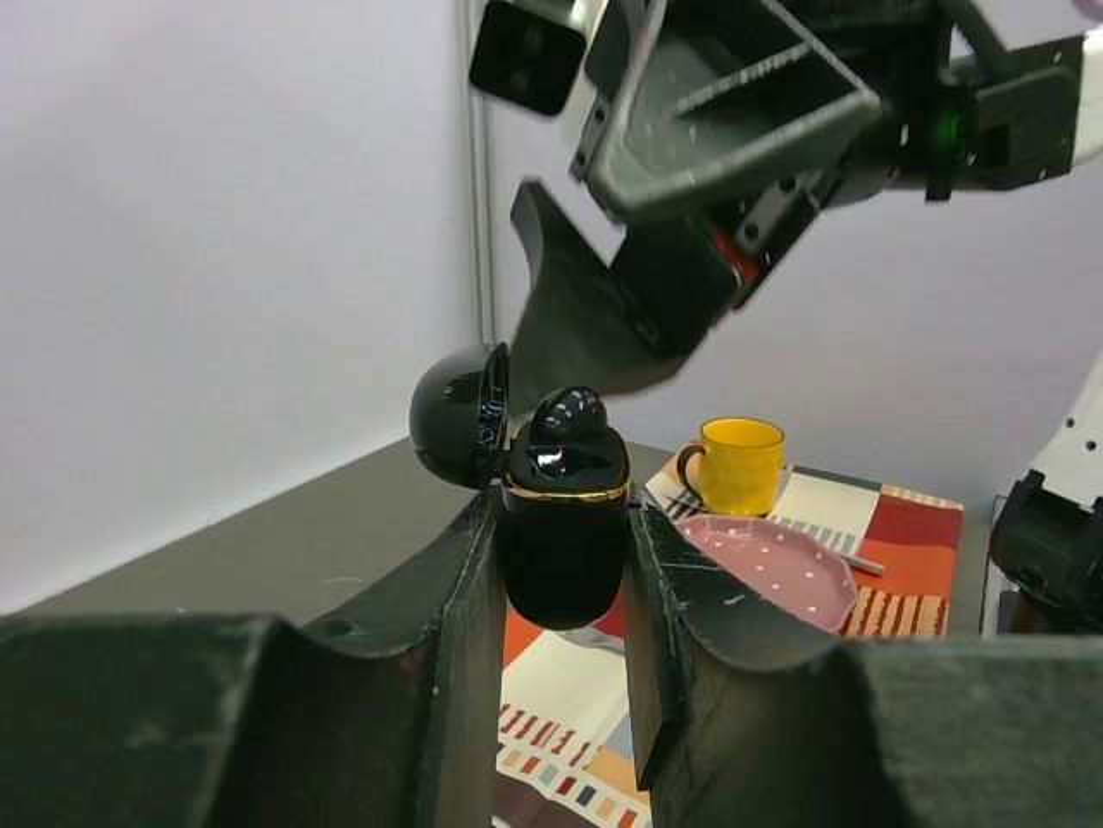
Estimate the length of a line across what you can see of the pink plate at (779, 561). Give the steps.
Actual size ≈ 16.9 cm
Edges: (701, 515), (853, 606)
Size in pixels = √((853 - 701)² + (606 - 515)²) = 177 px
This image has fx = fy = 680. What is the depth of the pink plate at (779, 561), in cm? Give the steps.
Depth = focal length · actual size / size in pixels = 680 · 16.9 / 177 = 64.9 cm
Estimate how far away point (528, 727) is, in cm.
45.7
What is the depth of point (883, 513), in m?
0.72
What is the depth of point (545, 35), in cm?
26.0
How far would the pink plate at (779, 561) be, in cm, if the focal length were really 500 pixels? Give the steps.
Depth = focal length · actual size / size in pixels = 500 · 16.9 / 177 = 47.7 cm
